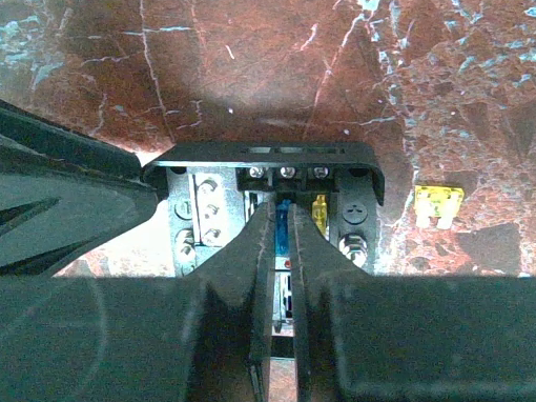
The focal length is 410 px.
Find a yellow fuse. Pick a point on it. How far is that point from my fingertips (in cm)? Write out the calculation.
Where the fingertips would meet: pixel (270, 212), depth ≈ 14.9 cm
Yellow fuse: pixel (434, 201), depth ≈ 17.1 cm
Forward = object depth − fingertip depth = 17.1 − 14.9 = 2.2 cm
Right of the fingertips ≈ 6.7 cm
Down from the fingertips ≈ -0.2 cm
Straight-line distance = √(forward² + right² + down²) = √(2.2² + 6.7² + (-0.2)²) = 7.1 cm
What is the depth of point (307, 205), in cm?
15.3
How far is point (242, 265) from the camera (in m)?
0.088
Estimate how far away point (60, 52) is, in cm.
17.3
